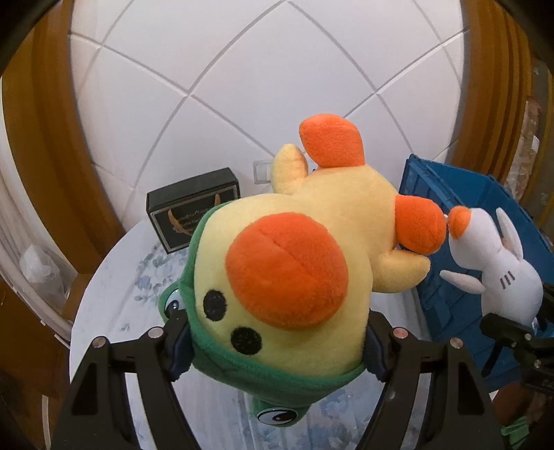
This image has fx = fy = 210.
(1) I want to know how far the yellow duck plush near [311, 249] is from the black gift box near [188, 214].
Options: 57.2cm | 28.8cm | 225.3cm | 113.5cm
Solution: 57.2cm
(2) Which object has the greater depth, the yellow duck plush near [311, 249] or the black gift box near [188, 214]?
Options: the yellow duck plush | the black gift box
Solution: the black gift box
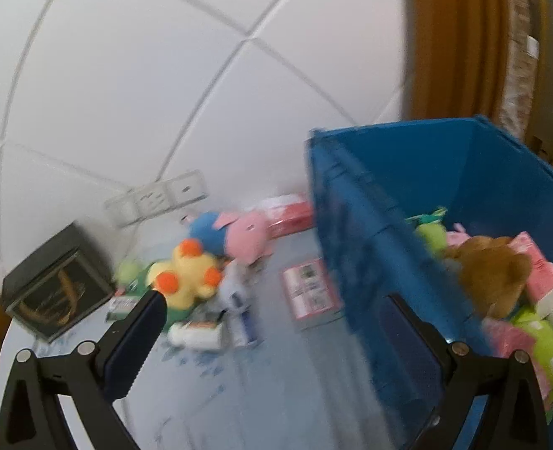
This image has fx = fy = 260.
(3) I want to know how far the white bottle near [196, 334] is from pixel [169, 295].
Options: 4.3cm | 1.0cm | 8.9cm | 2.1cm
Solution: 8.9cm
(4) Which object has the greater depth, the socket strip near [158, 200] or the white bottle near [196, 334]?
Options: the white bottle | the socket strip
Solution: the socket strip
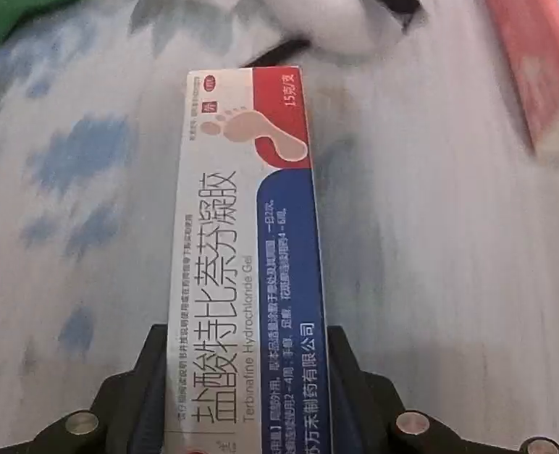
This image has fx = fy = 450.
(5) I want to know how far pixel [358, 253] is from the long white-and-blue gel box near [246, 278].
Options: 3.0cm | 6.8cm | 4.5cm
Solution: 4.5cm
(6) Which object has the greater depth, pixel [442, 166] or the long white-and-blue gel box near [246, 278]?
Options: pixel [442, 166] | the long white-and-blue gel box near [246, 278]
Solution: pixel [442, 166]
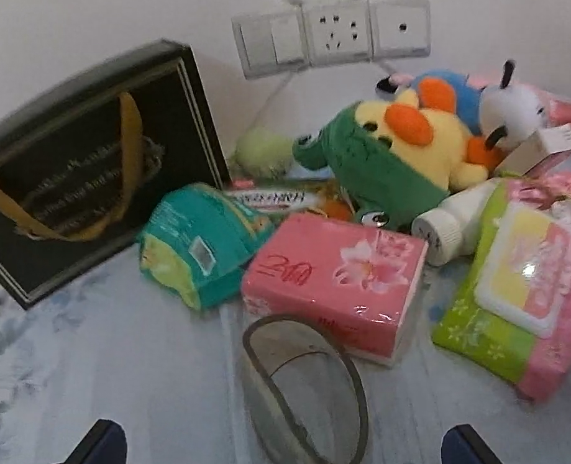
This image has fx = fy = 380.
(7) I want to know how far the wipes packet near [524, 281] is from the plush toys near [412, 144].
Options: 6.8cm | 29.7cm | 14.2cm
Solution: 14.2cm
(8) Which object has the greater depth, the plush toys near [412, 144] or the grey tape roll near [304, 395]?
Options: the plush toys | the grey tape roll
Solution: the plush toys
